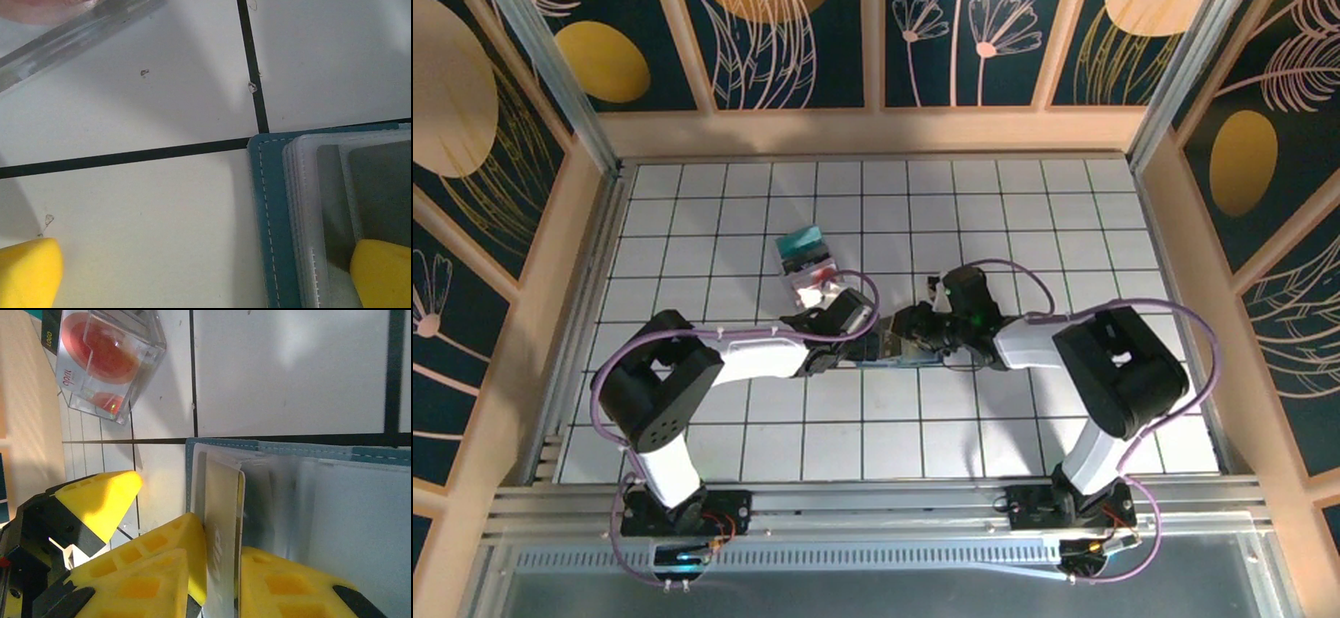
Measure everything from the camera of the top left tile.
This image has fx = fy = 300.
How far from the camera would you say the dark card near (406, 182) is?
9.8 centimetres

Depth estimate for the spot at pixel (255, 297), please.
10.2 centimetres

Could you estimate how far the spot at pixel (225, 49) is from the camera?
11.4 centimetres

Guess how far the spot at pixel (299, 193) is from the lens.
9.8 centimetres

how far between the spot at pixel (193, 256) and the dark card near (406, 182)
7.5 centimetres

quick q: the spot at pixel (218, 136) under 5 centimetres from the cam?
No

